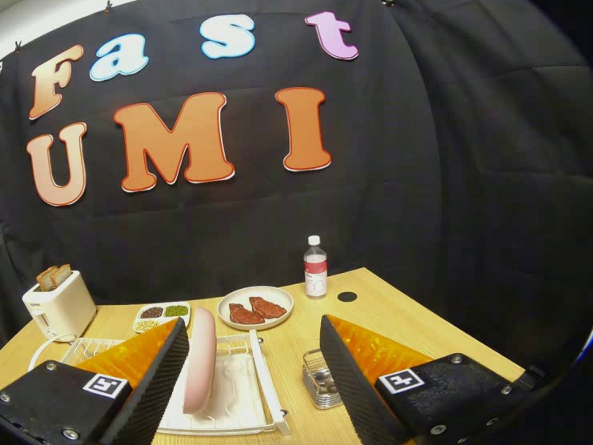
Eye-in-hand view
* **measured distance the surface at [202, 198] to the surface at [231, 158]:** 6.1 in
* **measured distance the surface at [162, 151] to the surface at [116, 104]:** 9.5 in
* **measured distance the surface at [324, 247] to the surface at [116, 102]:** 33.1 in
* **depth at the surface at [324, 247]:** 33.1 in
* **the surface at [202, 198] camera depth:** 27.8 in
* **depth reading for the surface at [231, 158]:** 27.6 in
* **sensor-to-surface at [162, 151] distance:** 25.2 in
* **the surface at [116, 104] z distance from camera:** 22.2 in
